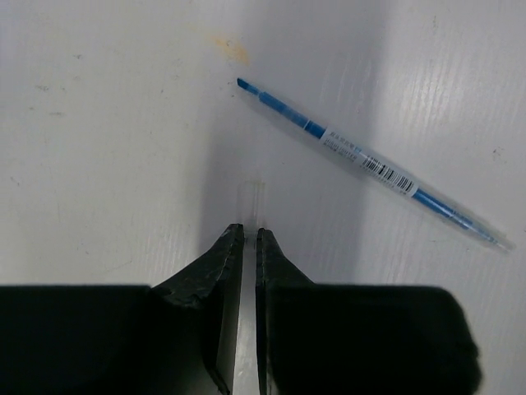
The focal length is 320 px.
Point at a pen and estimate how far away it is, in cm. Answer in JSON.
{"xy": [376, 166], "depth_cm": 14.8}
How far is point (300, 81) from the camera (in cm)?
14.6
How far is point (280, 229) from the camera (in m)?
0.152
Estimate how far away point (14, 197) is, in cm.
15.4
